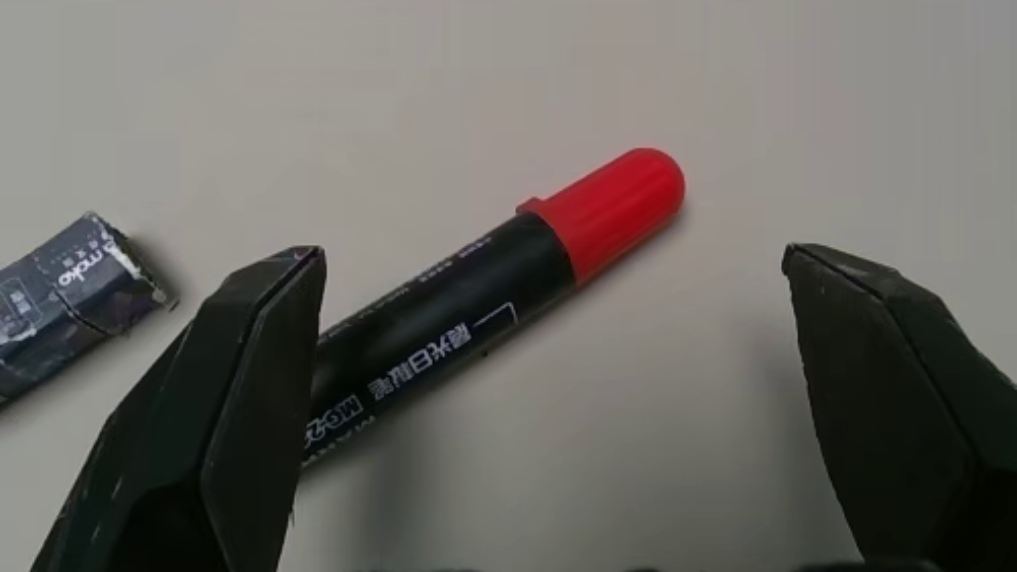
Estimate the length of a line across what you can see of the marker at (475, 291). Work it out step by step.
Real size ≈ 2.0 cm
Opposite edges: (451, 254), (506, 339)
Size in pixels = sqrt((506 - 451)^2 + (339 - 254)^2) = 101 px
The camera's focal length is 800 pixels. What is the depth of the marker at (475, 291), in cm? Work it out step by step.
Depth = focal length * real size / size in pixels = 800 * 2.0 / 101 = 15.8 cm
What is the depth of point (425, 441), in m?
0.155
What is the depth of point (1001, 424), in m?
0.079
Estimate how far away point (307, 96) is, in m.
0.172
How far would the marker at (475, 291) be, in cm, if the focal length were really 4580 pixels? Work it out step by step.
Depth = focal length * real size / size in pixels = 4580 * 2.0 / 101 = 90.7 cm
